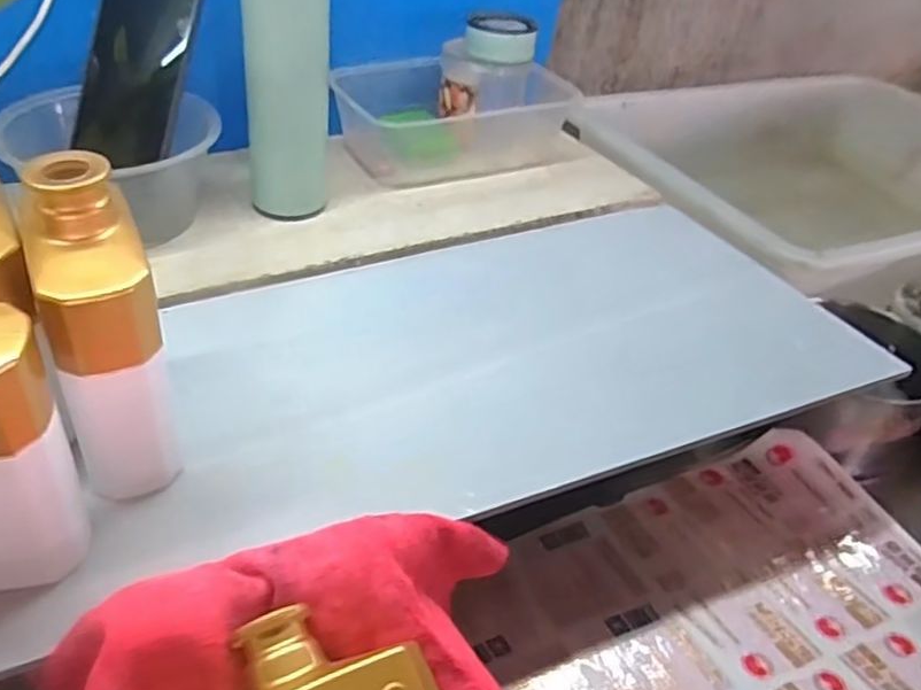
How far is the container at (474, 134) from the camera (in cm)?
73.1
